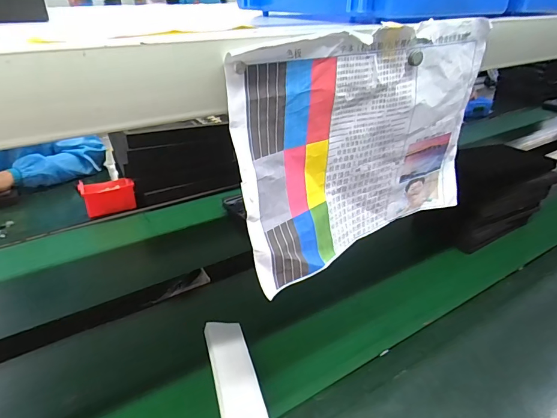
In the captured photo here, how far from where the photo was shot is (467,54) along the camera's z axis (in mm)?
377

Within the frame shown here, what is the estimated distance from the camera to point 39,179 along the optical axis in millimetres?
1086

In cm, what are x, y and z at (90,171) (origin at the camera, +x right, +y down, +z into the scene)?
(-56.2, -11.2, 114.9)

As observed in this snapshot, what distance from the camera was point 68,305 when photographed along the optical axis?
0.780 m

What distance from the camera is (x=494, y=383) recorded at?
0.555 meters

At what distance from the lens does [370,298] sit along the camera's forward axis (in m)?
0.743

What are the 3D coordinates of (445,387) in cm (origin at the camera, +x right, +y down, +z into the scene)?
(23.6, 25.1, 54.1)

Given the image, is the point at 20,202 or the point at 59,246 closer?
the point at 59,246

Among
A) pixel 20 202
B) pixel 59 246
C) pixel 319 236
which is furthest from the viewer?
pixel 20 202

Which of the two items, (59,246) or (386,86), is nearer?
(386,86)

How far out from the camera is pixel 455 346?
2.036 ft

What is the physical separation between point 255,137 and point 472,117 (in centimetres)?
202.1

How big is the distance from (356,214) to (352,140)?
0.088 m

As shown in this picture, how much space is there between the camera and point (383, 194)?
41.3 centimetres

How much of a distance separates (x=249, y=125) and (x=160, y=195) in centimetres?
77.3

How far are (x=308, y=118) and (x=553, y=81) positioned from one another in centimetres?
245.1

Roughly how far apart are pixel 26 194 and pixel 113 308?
606 millimetres

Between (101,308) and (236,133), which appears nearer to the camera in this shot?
(236,133)

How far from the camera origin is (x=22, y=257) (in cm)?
82.3

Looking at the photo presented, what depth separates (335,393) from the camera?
0.523 metres

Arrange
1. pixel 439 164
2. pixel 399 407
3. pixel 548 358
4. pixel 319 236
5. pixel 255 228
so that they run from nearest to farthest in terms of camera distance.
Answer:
pixel 255 228 < pixel 319 236 < pixel 439 164 < pixel 399 407 < pixel 548 358

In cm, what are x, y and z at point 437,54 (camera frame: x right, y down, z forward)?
(14.6, -14.2, 35.2)

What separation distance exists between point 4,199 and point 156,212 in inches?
16.95
